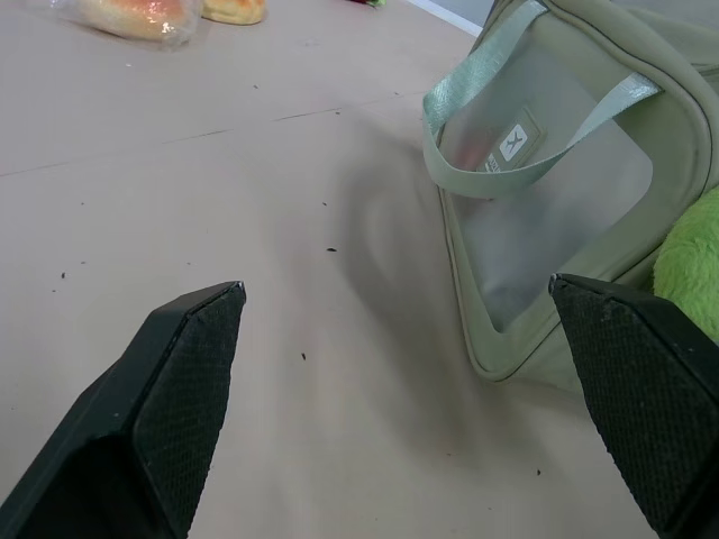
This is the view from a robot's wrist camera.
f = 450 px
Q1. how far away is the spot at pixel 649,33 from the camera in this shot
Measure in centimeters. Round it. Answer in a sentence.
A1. The camera sees the spot at pixel 649,33 at a depth of 16 centimetres.

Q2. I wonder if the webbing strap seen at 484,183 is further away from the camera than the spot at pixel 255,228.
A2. no

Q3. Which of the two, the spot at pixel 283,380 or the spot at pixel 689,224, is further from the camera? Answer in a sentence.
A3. Of the spot at pixel 283,380 and the spot at pixel 689,224, the more remote from the camera is the spot at pixel 283,380.

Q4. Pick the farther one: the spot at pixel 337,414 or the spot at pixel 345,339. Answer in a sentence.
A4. Of the two, the spot at pixel 337,414 and the spot at pixel 345,339, the farther is the spot at pixel 345,339.

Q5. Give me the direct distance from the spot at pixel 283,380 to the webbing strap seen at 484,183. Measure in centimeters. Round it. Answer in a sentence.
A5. Going straight from the spot at pixel 283,380 to the webbing strap seen at 484,183 covers 13 centimetres.

